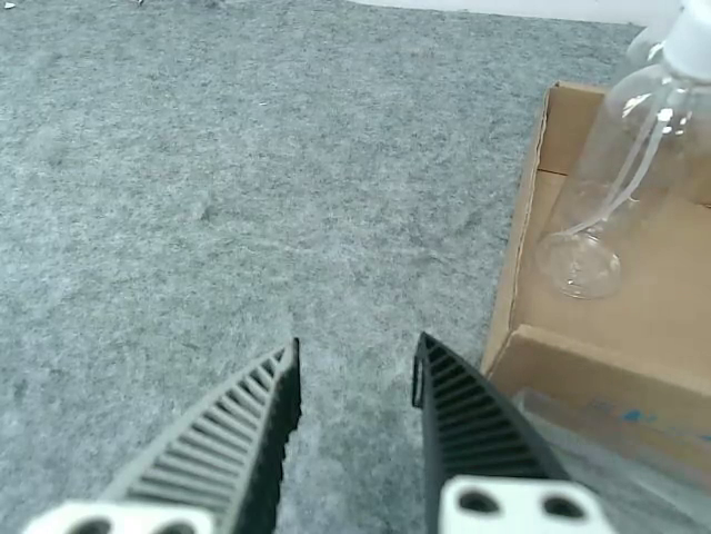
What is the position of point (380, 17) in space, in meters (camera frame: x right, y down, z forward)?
(0.021, -0.215, 0.426)

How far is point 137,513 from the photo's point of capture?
0.071 metres

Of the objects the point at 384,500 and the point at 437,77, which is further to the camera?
the point at 437,77

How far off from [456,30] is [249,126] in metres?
0.202

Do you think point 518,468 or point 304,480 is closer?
point 518,468

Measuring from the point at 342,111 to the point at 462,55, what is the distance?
120 millimetres

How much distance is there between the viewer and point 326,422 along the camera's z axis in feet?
0.713

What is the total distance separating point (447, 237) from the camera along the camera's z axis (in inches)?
10.99

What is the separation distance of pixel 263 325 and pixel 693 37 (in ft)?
0.704

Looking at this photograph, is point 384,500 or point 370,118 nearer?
point 384,500

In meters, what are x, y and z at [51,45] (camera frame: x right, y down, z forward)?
(-0.237, -0.177, 0.391)

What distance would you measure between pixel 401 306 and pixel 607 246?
0.376 ft

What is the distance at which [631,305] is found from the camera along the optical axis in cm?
26.0

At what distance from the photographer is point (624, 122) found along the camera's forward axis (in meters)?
0.225

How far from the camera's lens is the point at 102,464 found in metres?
0.208

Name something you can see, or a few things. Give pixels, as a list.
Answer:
- tabletop (223, 167)

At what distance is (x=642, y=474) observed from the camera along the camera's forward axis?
0.203 meters

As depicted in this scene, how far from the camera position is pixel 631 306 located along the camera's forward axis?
0.853 feet
